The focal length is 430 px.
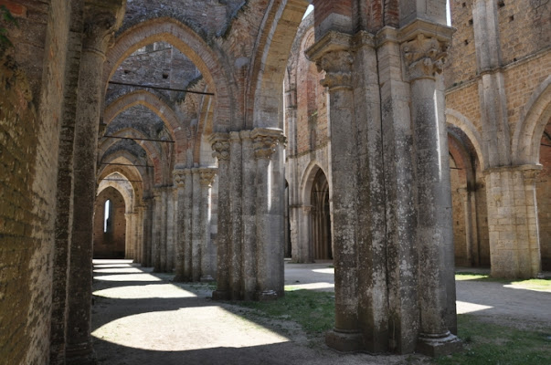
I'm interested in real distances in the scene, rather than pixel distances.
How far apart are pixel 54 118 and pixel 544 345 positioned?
5748 millimetres

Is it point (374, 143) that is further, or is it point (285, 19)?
point (285, 19)

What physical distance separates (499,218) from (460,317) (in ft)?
26.9

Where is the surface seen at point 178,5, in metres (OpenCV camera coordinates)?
(-2.63, -4.80, 11.65)

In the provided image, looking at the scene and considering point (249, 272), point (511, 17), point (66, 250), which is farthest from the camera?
point (511, 17)

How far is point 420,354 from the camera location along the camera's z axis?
473cm

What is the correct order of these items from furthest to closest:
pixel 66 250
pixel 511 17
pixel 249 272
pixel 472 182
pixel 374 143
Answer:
pixel 472 182, pixel 511 17, pixel 249 272, pixel 374 143, pixel 66 250

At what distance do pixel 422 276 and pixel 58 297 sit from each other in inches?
155

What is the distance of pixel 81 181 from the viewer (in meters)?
5.02

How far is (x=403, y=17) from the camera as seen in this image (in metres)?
5.35

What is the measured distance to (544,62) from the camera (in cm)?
1320

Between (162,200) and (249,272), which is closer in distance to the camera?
(249,272)

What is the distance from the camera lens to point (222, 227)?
995 cm

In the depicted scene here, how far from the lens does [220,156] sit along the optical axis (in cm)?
1021

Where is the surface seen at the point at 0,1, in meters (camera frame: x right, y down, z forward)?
(-1.51, -1.00, 2.36)

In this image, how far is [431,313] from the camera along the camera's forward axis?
4816 millimetres

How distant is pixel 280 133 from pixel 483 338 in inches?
247

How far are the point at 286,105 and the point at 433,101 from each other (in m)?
20.0

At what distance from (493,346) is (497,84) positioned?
11.9m

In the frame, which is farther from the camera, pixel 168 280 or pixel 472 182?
pixel 472 182

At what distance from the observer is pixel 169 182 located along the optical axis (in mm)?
19797

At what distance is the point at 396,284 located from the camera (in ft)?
16.1

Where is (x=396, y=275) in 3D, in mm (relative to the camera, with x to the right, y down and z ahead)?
(1384, 1064, 4926)
